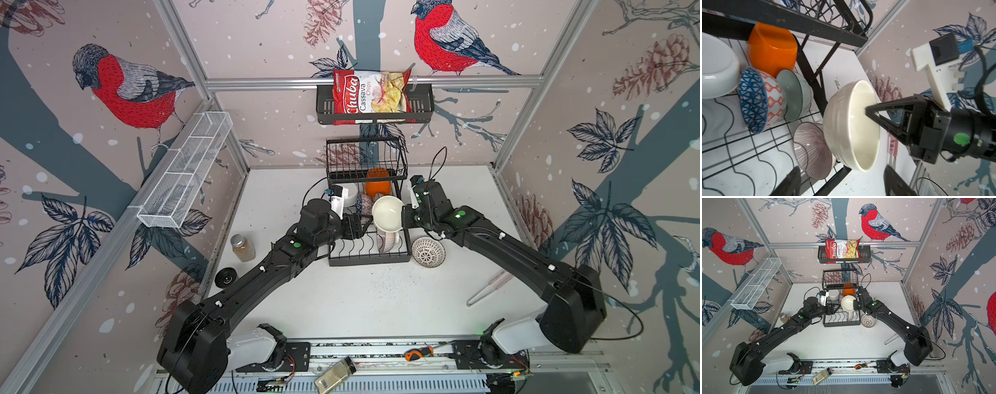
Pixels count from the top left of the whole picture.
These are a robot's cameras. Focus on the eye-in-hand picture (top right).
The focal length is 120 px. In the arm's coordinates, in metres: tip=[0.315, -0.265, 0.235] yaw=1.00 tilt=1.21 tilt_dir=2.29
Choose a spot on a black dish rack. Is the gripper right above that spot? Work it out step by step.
Black dish rack: at (726, 134)
Spot straight below the gripper: (774, 189)
Offset right in the picture ≈ -0.112 m
Offset up in the picture ≈ 0.079 m
Picture right, in the arm's axes = (cos(yaw), sin(yaw)) = (cos(1.00), sin(1.00)) = (0.540, 0.841)
Picture up, in the arm's axes = (-sin(yaw), cos(yaw)) = (-0.841, 0.540)
Move = offset right × picture right + offset up × picture up = -0.112 × (0.540, 0.841) + 0.079 × (-0.841, 0.540) = (-0.127, -0.052) m
Target = tip + move = (0.315, -0.265) + (-0.127, -0.052) = (0.188, -0.317) m
Length of the move = √((-0.127)² + (-0.052)²) = 0.137 m
Lined up (within 0.02 m)? 0.137 ≥ 0.02, so no
